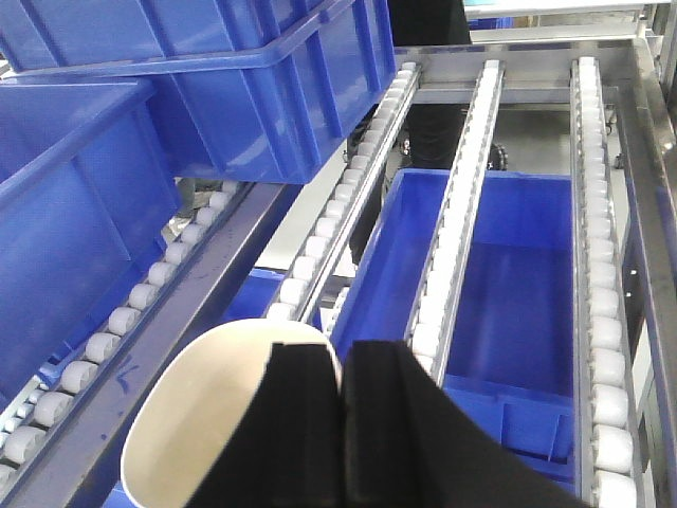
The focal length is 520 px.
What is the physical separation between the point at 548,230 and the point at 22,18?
0.870 meters

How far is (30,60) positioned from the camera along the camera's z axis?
2.225 ft

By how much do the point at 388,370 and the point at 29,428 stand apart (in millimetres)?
460

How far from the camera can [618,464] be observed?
1.230 ft

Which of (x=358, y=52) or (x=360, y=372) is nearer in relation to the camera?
(x=360, y=372)

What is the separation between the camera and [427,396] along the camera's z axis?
90mm

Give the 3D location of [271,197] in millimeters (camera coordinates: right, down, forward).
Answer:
(-80, -49, 629)

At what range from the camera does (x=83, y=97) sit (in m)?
0.639

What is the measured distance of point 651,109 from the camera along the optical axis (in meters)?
0.653

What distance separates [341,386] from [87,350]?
483mm

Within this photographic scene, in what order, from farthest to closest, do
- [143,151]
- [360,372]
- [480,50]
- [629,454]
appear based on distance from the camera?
[480,50] > [143,151] > [629,454] > [360,372]

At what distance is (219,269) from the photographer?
53.3 cm

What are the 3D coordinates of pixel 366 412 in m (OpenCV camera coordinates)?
(0.005, 0.029, 0.087)

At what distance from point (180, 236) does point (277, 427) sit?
584 mm

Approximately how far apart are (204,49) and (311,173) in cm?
17.6

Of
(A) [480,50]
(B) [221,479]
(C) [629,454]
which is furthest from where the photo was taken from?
(A) [480,50]

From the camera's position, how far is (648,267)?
0.494 metres

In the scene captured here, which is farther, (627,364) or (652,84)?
(652,84)

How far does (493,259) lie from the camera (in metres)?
1.003

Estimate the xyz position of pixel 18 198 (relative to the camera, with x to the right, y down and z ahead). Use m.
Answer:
(-0.269, -0.033, 0.446)

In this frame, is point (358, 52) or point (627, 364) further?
point (358, 52)

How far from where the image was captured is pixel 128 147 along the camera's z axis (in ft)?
1.877

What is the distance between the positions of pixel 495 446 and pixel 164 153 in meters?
0.649
